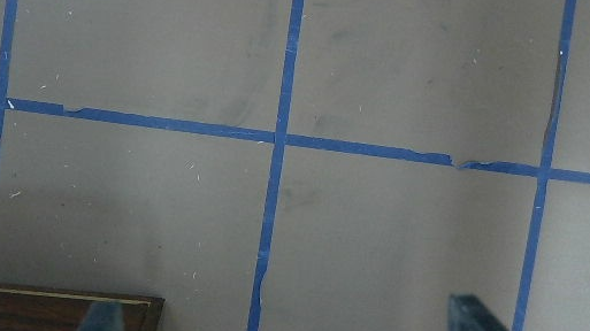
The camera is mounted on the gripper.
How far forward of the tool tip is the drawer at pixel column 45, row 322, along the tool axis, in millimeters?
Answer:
~235 millimeters.
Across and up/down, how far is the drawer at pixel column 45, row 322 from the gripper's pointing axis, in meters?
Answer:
Left: 0.164 meters / down: 0.126 meters.
